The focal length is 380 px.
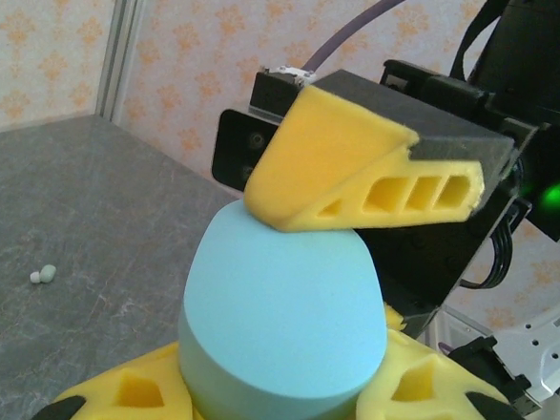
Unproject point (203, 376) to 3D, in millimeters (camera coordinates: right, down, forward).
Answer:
(-13, 28, 62)

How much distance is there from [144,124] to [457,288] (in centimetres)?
72.1

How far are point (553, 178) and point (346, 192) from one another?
0.601 ft

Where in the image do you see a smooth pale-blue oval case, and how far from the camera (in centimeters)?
[279, 315], 6.8 centimeters

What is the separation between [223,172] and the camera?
191 mm

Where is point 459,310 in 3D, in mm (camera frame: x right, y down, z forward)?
(348, 195, 734)

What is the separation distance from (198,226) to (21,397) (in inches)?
13.39

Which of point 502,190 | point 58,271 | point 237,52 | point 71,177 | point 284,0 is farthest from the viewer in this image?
point 237,52

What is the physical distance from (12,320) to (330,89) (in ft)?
1.35

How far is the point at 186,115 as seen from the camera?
0.77 meters

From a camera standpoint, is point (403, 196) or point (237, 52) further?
point (237, 52)

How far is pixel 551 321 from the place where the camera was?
38.6cm

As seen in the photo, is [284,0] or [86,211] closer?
[86,211]

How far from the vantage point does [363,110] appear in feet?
0.28

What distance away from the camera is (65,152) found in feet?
2.04

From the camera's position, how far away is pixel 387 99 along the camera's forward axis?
0.10m

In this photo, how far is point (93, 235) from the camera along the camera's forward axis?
49.9cm

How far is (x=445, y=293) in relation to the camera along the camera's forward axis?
144mm
